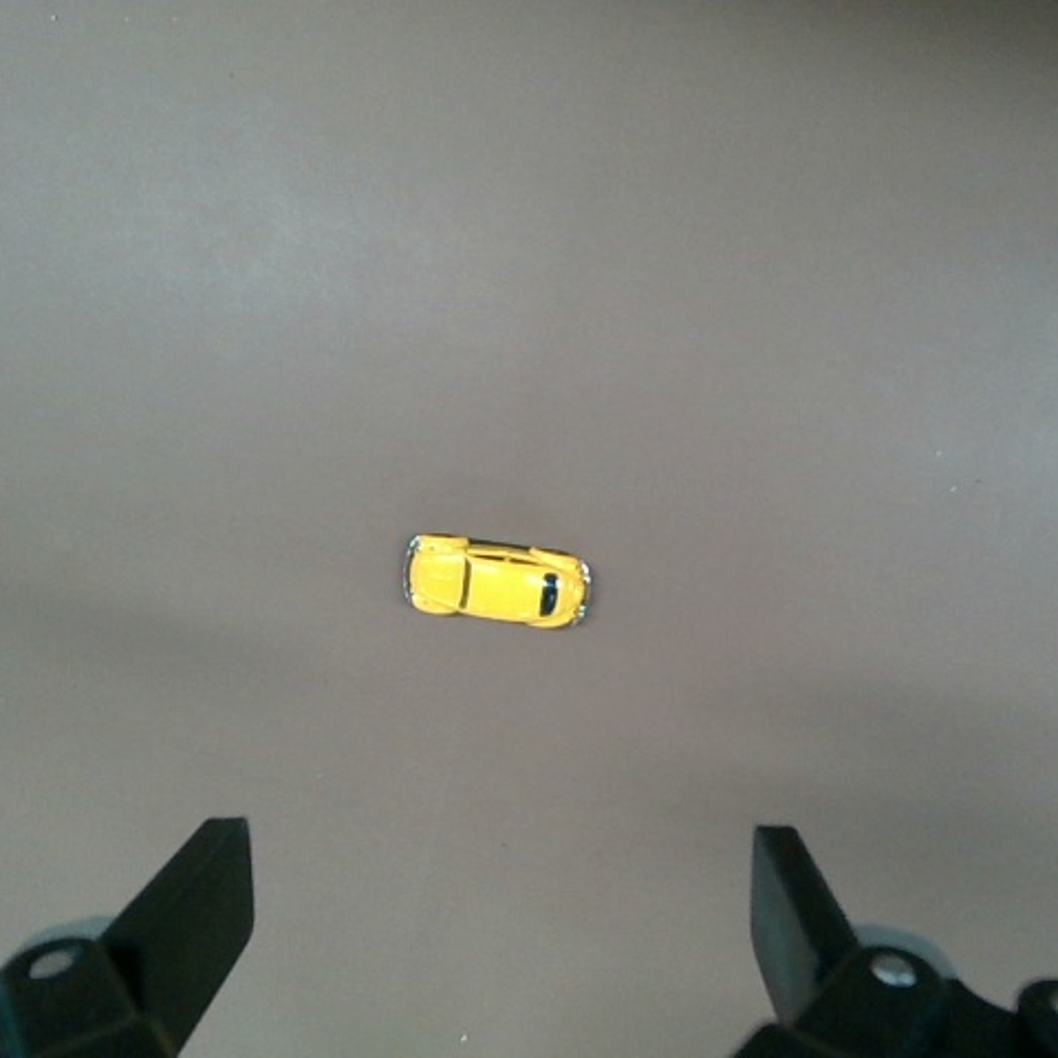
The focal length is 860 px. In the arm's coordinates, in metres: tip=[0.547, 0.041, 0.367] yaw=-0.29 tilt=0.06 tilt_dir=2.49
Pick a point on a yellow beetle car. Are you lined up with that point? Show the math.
Yellow beetle car: pixel (459, 574)
Where the gripper would land: (575, 576)
Offset right in the image ≈ -0.068 m
Offset up in the image ≈ 0.004 m
Image right, in the arm's axes = (cos(yaw), sin(yaw)) = (cos(-0.29), sin(-0.29)) = (0.958, -0.286)
Image up, in the arm's axes = (-sin(yaw), cos(yaw)) = (0.286, 0.958)
Move = offset right × image right + offset up × image up = -0.068 × (0.958, -0.286) + 0.004 × (0.286, 0.958) = (-0.064, 0.023) m
New position = tip + move = (0.547, 0.041) + (-0.064, 0.023) = (0.483, 0.064) m
Length of the move = √((-0.064)² + 0.023²) = 0.068 m
Lined up (within 0.02 m)? 0.068 ≥ 0.02, so no
